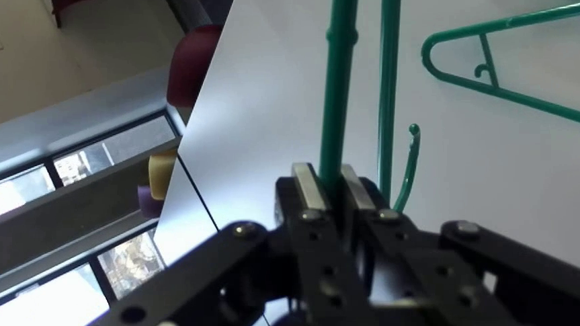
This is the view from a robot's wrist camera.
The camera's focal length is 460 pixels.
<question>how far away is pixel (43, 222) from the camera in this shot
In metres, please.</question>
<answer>2.67</answer>
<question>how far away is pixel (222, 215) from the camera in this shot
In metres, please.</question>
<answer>1.31</answer>
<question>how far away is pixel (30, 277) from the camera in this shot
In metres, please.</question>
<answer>2.64</answer>
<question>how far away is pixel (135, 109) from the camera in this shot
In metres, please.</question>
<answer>3.24</answer>
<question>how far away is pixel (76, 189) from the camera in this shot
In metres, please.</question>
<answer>2.79</answer>
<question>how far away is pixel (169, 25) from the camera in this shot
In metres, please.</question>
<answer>2.87</answer>
